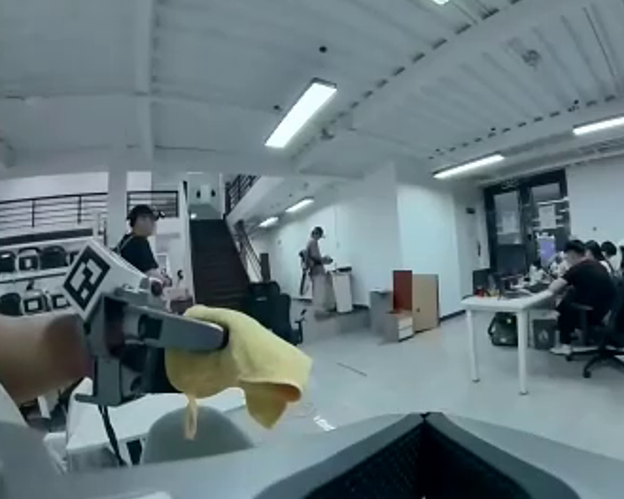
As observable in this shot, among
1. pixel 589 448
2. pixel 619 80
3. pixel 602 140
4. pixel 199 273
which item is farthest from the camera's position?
pixel 199 273

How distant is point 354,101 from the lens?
2.891 metres

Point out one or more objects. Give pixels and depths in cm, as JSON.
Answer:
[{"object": "chair", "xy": [184, 447], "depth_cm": 78.7}, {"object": "cloth", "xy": [248, 354], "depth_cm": 27.1}]

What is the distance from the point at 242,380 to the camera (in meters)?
0.265

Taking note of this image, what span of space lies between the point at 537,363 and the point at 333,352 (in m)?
2.553

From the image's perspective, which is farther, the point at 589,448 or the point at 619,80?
the point at 619,80

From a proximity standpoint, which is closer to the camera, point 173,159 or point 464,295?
point 173,159

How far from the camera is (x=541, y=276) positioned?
2321 mm

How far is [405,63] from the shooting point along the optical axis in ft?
7.243

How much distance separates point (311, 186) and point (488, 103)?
3706 millimetres

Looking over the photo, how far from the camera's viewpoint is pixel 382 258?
14.999ft

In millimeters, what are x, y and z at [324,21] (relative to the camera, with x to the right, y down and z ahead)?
(-36, -1606, 1833)

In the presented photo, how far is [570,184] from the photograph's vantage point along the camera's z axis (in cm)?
349.6

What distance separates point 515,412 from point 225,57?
3490mm

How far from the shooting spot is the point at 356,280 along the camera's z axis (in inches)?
205.96

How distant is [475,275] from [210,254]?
6.550 meters

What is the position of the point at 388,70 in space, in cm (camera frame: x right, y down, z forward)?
(57.3, -162.1, 233.8)

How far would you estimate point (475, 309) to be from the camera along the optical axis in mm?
2018
